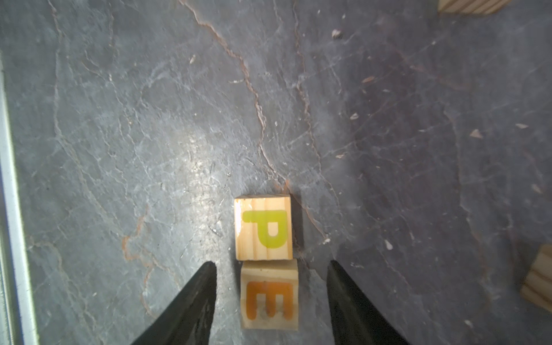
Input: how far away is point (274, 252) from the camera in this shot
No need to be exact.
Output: 4 inches
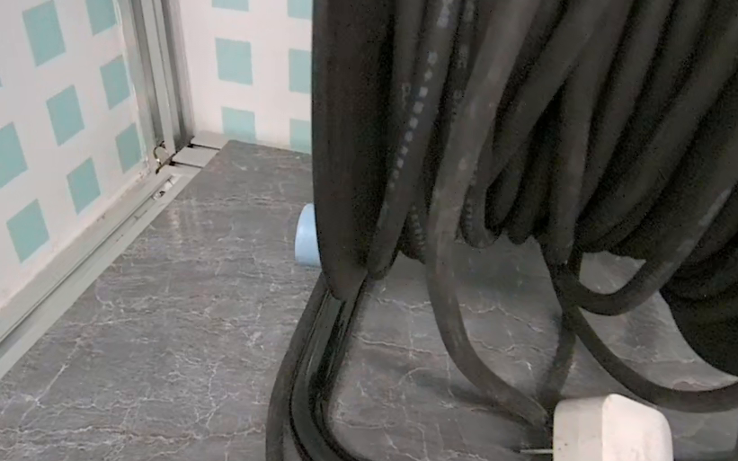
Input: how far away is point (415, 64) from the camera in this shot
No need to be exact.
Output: 6 inches
